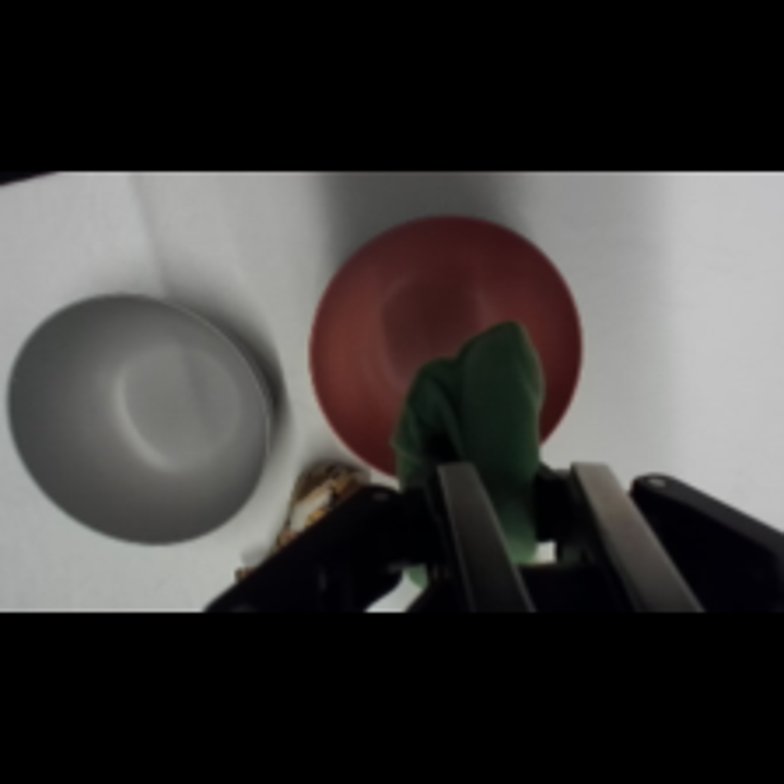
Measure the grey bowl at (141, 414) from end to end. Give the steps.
Real span ~ 16.7 cm
Opposite edges: (87, 521), (192, 312)
Span in pixels = sqrt((192 - 87)**2 + (521 - 312)**2) = 234 px
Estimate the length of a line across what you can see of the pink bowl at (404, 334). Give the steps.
Real span ~ 17.2 cm
Opposite edges: (313, 367), (576, 308)
Span in pixels = sqrt((576 - 313)**2 + (367 - 308)**2) = 270 px
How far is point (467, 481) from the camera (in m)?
0.106
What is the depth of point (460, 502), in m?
0.097
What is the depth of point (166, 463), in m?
0.343
